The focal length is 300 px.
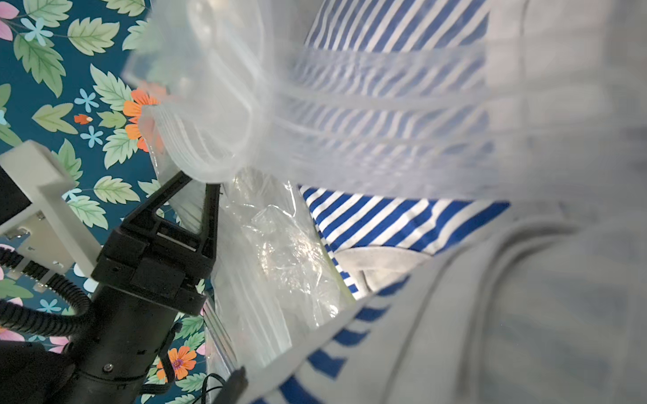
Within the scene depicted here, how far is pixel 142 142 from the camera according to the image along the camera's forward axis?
52.1 cm

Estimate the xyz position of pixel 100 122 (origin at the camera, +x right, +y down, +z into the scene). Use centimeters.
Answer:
(-38.0, -12.6, 47.6)

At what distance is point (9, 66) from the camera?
0.394 meters

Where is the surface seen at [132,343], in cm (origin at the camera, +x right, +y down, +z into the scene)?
(-11.6, 8.0, 16.7)

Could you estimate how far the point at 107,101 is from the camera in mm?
476

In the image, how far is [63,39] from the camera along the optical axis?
0.425 metres

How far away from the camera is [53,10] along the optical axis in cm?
41.0

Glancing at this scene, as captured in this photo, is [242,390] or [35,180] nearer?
[242,390]

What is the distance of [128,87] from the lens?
19.28 inches

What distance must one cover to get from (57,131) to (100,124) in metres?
0.061

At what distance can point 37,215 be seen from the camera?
6.32 inches

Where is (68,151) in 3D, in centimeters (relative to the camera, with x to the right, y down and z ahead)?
(-42.4, -7.8, 45.8)

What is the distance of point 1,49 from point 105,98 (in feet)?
0.423

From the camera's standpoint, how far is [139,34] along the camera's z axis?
48.3cm

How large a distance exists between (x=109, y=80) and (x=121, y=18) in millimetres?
92

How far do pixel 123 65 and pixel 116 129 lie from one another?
100mm

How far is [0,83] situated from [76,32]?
126 mm

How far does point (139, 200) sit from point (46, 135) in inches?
6.52

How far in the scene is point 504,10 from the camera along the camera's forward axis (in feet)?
0.329
